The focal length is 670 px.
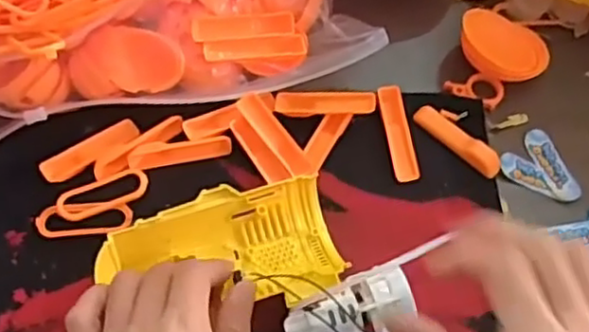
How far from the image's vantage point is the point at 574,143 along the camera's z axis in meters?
0.436

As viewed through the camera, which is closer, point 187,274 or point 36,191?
point 187,274

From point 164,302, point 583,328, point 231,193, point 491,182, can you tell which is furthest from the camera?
point 491,182

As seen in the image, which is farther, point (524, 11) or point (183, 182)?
point (524, 11)

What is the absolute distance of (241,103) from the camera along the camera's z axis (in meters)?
0.412

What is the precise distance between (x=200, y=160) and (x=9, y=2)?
0.139 metres

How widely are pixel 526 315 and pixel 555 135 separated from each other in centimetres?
20.7

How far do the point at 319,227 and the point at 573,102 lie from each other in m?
0.194

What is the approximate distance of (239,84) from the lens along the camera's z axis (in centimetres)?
41.9

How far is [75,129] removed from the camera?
1.320ft

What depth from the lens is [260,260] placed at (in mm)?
388

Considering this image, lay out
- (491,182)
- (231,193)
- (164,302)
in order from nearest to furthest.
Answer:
(164,302)
(231,193)
(491,182)

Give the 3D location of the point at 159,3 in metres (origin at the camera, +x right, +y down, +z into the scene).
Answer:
(-0.084, -0.102, 0.417)

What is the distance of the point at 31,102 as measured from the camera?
394mm

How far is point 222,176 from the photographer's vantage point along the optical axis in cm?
41.1

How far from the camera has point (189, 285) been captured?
314 millimetres

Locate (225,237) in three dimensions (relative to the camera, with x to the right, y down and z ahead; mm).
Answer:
(-40, 41, 383)

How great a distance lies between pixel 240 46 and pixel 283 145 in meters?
0.067

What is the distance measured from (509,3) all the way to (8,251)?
1.197ft

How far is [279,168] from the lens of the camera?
0.404 metres

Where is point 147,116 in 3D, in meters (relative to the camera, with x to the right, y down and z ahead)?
(-0.092, -0.031, 0.416)

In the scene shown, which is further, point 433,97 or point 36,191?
point 433,97
